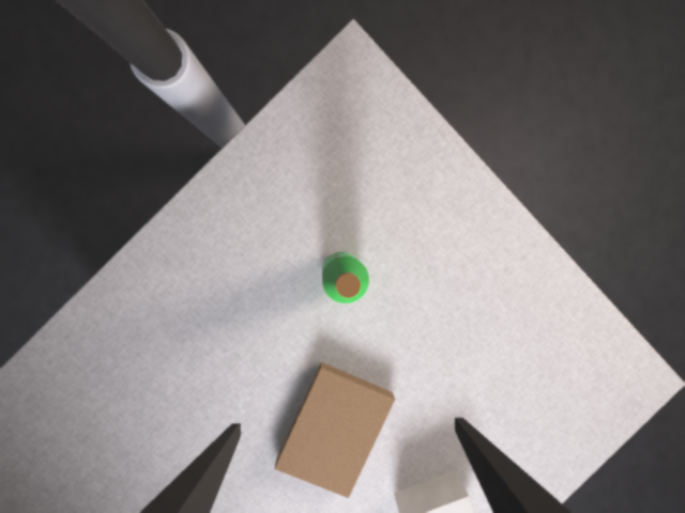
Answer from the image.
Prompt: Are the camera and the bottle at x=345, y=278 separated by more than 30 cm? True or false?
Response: True.

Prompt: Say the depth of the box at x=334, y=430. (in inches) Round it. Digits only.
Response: 23

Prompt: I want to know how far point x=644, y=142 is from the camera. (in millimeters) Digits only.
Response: 1455

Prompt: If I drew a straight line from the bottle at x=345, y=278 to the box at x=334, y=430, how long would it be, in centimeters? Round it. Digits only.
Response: 30

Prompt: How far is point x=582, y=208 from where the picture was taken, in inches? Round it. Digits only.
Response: 57

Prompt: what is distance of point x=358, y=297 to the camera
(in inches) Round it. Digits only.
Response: 19

